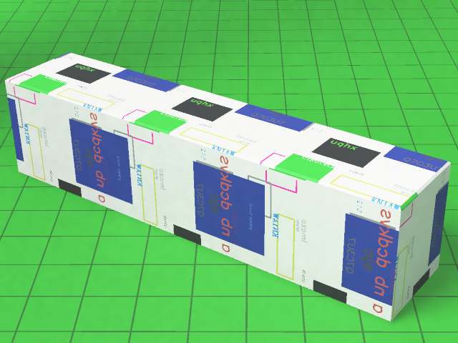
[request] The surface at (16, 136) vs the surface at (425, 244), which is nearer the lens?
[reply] surface at (425, 244)
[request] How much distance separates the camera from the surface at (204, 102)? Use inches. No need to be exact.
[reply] 14
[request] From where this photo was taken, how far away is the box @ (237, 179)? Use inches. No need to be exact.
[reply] 13
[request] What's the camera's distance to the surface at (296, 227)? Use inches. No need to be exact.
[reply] 12
